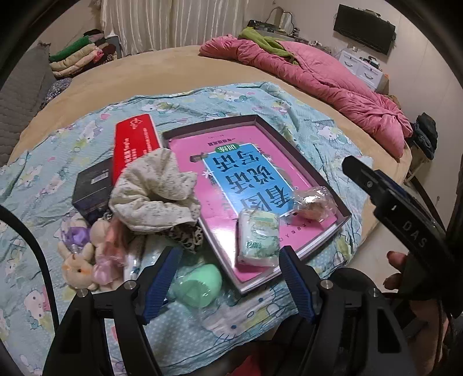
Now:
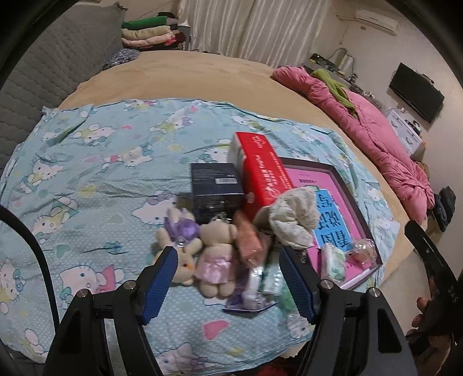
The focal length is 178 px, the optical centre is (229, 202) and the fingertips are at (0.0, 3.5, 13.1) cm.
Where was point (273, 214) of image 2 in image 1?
[111, 199]
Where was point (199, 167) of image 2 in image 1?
[84, 174]
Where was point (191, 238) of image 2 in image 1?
[83, 244]
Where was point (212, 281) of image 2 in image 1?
[102, 283]
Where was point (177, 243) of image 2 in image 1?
[72, 251]
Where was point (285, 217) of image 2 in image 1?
[123, 198]
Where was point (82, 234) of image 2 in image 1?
[27, 264]
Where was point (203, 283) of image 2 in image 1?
[100, 285]
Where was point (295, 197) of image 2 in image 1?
[132, 170]
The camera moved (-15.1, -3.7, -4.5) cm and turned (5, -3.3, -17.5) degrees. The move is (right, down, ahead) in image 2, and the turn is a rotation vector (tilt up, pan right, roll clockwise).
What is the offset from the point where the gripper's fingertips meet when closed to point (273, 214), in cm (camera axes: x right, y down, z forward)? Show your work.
Same point in image 1: (111, 199)
Lens distortion: too large to triangulate
Estimated depth ≈ 19.7 cm
Right of the camera = (x - centre x) × depth / focal length = (273 - 229) × 19.7 / 178 = 4.9 cm
Down from the camera = (y - centre y) × depth / focal length = (214 - 202) × 19.7 / 178 = 1.3 cm
From the fingertips = (right, down, depth) - fingertips = (4.9, 1.3, 19.7) - (0.0, 3.5, 13.1) = (4.9, -2.2, 6.6) cm
Between the fingers? no
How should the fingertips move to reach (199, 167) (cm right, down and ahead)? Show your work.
Same point in image 1: (84, 174)
Lens distortion: too large to triangulate
Estimated depth ≈ 27.0 cm
Right of the camera ≈ -4.8 cm
Down from the camera ≈ -5.4 cm
From the fingertips = (right, down, depth) - fingertips = (-4.8, -5.4, 27.0) - (0.0, 3.5, 13.1) = (-4.8, -8.9, 13.9) cm
Between the fingers? no
